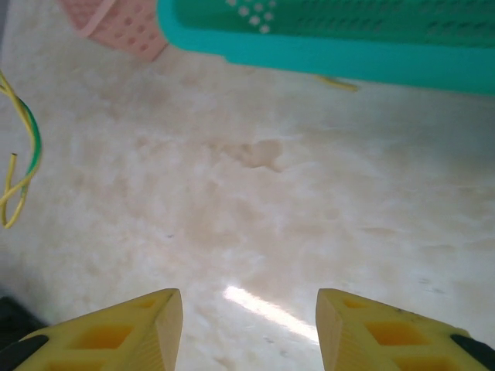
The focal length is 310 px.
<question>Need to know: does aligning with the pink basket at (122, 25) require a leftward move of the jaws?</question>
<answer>yes</answer>
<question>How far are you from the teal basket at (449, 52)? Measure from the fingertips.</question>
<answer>11.7 centimeters</answer>
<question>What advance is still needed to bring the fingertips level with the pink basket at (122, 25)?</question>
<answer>24.1 centimeters</answer>
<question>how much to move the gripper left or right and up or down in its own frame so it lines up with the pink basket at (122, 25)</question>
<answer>11.2 centimeters to the left; 8.7 centimeters up</answer>
